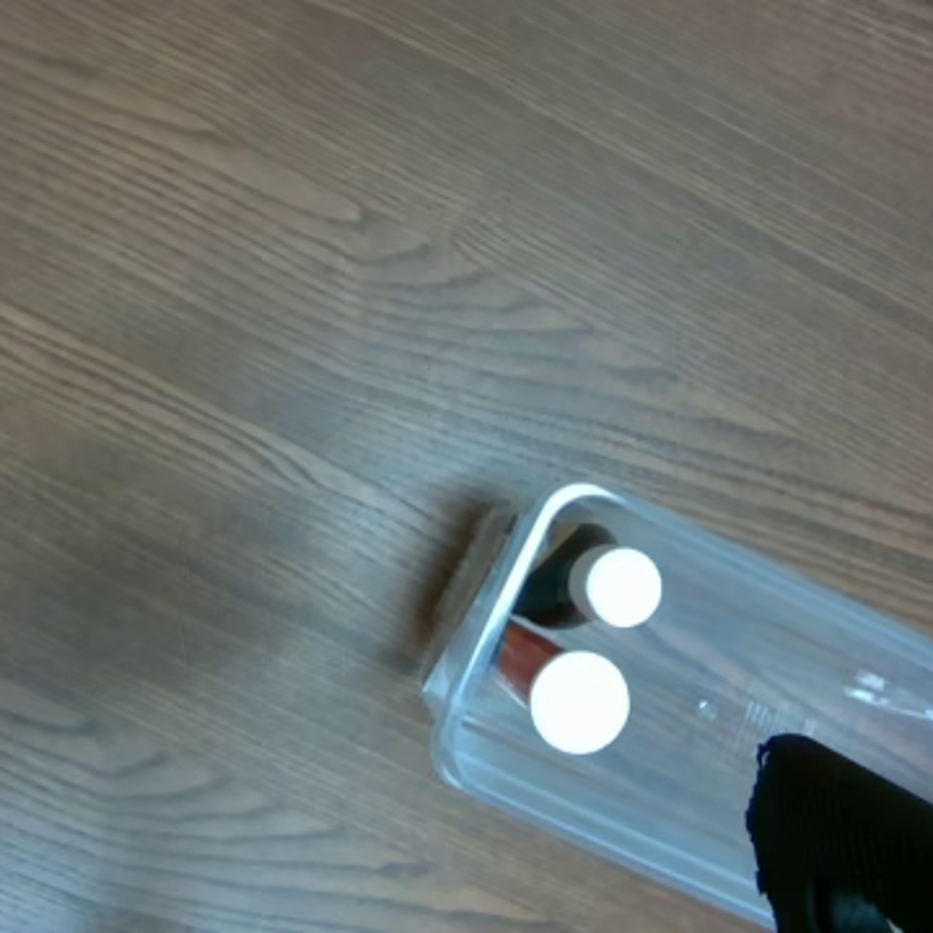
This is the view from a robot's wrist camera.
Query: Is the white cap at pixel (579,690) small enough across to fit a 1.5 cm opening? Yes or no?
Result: no
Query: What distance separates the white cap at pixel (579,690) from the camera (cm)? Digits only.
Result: 28.4
